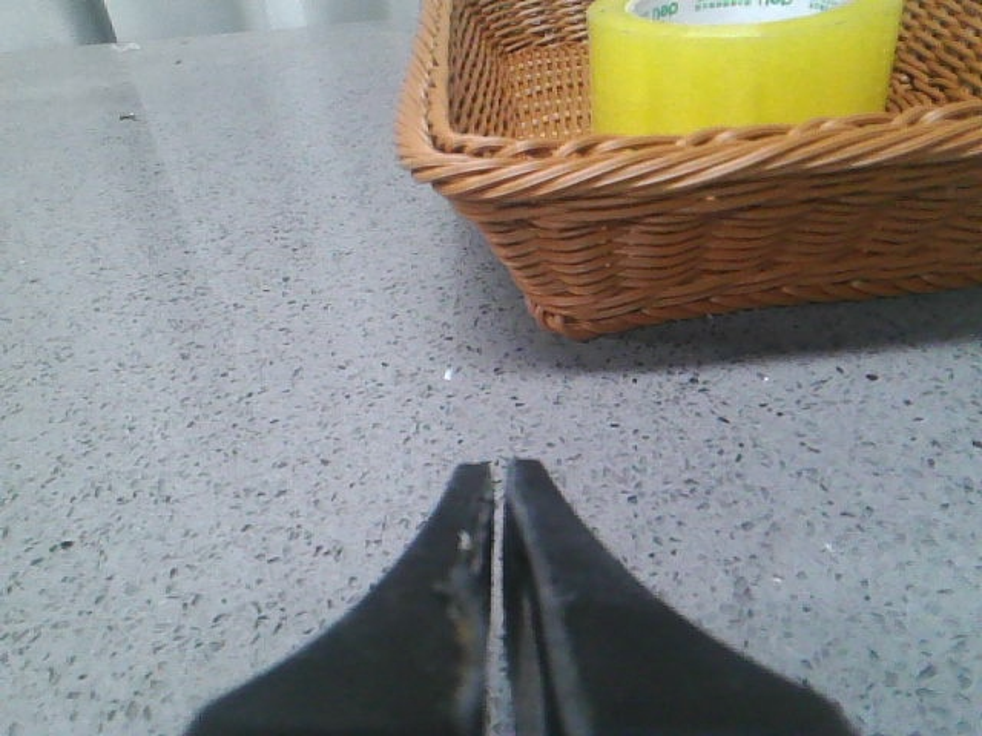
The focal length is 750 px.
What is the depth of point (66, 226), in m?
0.332
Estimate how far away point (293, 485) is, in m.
0.186
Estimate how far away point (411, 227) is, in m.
0.295
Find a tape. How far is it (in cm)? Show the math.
Position in the image: (680, 68)
Endpoints: (591, 67), (890, 67)
Size in pixels = 890 - 591 = 299 px
Physical size ≈ 10.1 cm
Depth = focal length * physical size / size in pixels = 750 * 10.1 / 299 = 25.3 cm
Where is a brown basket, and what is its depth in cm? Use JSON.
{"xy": [619, 233], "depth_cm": 18.7}
